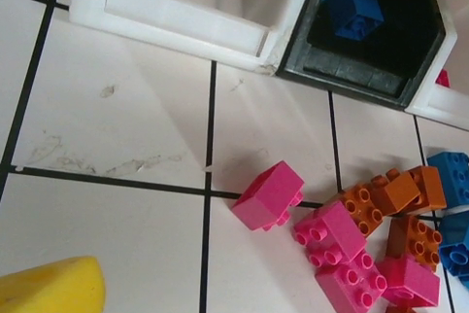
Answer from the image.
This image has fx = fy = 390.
Starting at the blue brick at (460, 191) in the picture, which direction, right or left, leads horizontally to the magenta brick at (329, 234)?
(A) right
(B) left
B
Suppose a detector swapped the horizontal pixel positions of the pink brick at (273, 191) and the blue brick at (460, 191), with x growing rightward. Would the x-value it gives the blue brick at (460, 191) be too large or too small?
(A) too large
(B) too small
B
Nudging the magenta brick at (329, 234) so it sits further from the image's vertical centre line means moving it which way, left or right?
(A) left
(B) right
B
Would `dist(the blue brick at (460, 191)) < dist(the pink brick at (273, 191))` evaluate to true, with dist measured from the camera?
(A) no
(B) yes
A
